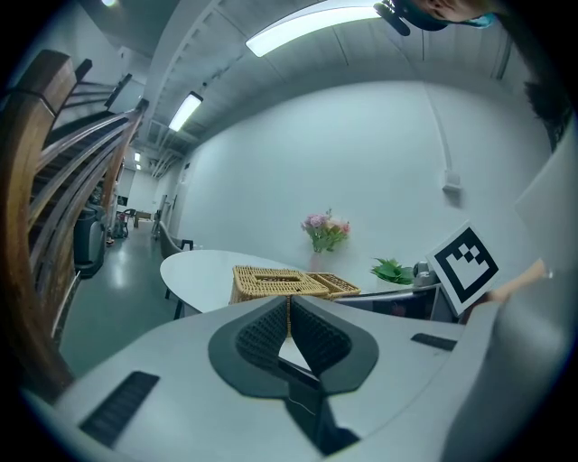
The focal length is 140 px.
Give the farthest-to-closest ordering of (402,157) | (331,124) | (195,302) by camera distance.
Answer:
(331,124) → (402,157) → (195,302)

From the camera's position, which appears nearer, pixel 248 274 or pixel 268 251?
pixel 248 274

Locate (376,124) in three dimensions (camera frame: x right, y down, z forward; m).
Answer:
(0.543, -0.652, 0.636)

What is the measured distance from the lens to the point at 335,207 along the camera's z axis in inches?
28.13

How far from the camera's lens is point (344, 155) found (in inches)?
28.55

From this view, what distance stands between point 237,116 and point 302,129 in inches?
57.39

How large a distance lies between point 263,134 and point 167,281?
140.2 cm

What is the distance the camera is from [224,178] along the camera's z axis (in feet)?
4.62

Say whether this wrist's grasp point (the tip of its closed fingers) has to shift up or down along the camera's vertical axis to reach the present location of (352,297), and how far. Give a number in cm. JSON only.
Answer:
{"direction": "down", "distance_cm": 3.5}

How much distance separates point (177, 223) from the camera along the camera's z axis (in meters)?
2.21

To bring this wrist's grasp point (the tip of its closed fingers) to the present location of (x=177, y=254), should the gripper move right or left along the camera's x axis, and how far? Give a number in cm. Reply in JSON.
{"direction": "left", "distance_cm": 47.1}

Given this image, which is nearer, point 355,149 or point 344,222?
point 344,222

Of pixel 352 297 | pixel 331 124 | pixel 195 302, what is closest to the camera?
pixel 352 297

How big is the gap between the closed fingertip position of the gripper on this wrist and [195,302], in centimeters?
28.5

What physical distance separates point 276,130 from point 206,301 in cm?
135.3

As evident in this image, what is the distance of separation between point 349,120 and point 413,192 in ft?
2.06

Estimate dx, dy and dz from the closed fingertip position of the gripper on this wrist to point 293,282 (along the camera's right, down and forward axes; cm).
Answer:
(0.3, 5.4, 15.7)

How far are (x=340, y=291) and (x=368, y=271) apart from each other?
1.220ft

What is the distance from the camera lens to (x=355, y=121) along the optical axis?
0.71 meters

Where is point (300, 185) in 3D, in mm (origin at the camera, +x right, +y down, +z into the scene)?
(76, -288, 854)

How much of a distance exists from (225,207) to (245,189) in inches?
12.34

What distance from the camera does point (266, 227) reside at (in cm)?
94.8

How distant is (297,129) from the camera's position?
3.125 ft

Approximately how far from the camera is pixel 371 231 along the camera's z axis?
1.988 ft

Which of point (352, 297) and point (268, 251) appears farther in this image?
point (268, 251)

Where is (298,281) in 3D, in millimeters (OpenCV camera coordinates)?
(23, 116, 298)

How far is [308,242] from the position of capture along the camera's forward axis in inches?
30.20
